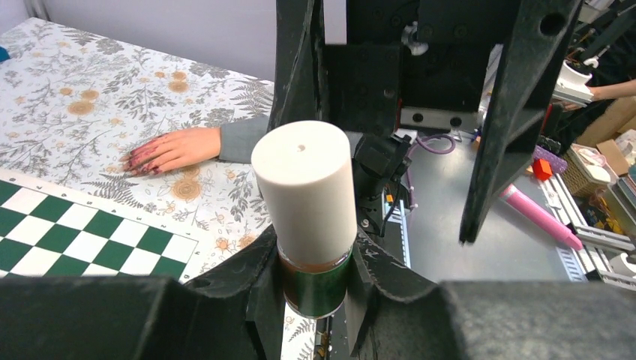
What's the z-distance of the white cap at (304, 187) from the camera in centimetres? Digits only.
6.8
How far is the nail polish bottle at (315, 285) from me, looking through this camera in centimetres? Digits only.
10.0
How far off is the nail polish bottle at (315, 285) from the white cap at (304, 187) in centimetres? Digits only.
4.4
